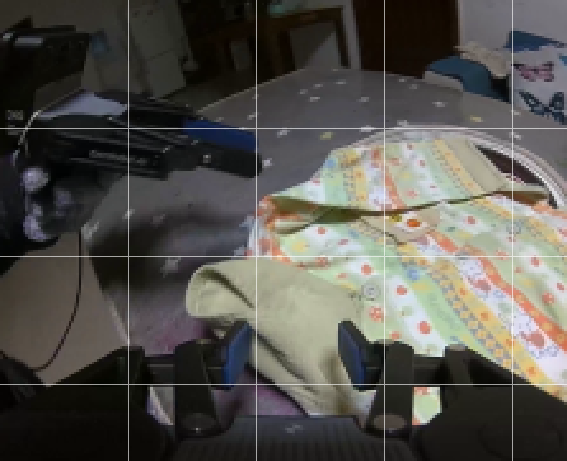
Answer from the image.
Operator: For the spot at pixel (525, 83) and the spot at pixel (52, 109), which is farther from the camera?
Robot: The spot at pixel (525, 83).
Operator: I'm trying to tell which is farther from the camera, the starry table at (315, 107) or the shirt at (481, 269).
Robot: The starry table.
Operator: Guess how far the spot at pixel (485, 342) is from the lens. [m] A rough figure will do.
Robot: 0.18 m.
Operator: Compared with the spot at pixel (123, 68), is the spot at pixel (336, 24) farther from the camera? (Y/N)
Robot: N.
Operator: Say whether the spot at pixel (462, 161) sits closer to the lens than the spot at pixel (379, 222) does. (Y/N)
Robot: N.
